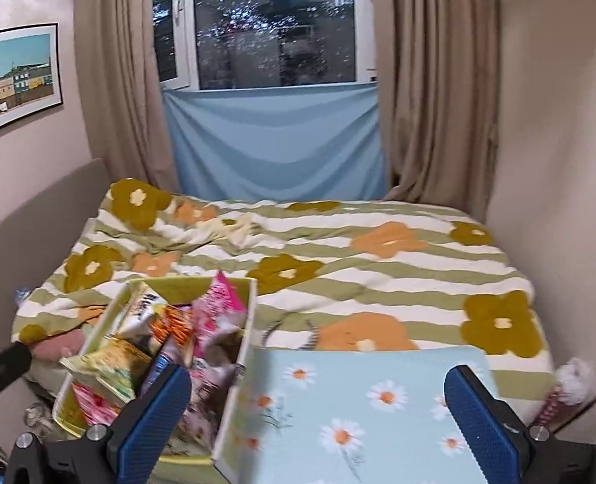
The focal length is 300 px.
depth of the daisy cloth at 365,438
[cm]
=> 34.4 cm
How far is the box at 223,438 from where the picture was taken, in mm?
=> 255 mm
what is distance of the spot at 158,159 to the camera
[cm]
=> 147.6 cm
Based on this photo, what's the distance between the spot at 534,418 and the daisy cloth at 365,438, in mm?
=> 601 mm
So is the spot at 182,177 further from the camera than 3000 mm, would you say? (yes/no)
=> no
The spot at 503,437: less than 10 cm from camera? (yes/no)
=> yes
